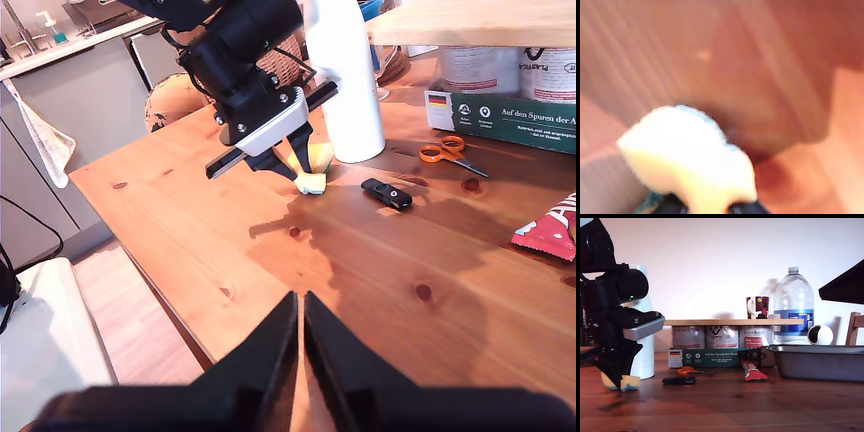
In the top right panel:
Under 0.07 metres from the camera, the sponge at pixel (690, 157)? Nope
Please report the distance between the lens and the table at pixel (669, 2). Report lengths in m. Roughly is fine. 0.12
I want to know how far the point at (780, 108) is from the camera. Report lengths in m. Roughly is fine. 0.12
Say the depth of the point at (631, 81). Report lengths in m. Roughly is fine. 0.13
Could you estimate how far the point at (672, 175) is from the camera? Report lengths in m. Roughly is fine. 0.11
